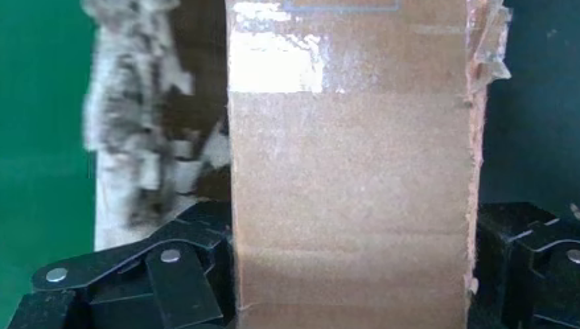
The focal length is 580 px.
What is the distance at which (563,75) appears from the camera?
0.988 feet

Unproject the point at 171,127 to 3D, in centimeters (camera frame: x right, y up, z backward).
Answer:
(-3.5, 1.1, -17.0)

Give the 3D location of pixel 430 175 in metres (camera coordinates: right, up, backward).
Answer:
(0.030, -0.002, -0.124)

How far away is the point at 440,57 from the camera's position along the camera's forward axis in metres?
0.119

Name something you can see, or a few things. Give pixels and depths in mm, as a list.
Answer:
- box (354,105): 122 mm

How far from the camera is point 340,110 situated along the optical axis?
0.404 feet

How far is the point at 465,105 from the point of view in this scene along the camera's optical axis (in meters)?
0.120

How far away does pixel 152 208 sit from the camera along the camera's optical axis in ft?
0.551

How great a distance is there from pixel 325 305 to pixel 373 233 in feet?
0.067

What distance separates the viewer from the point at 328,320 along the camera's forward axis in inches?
5.22

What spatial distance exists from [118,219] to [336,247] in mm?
68

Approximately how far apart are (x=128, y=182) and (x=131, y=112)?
0.019 metres

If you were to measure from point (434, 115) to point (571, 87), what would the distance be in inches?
8.60

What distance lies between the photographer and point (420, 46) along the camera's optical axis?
11.9cm

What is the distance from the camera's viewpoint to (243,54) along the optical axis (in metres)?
0.123
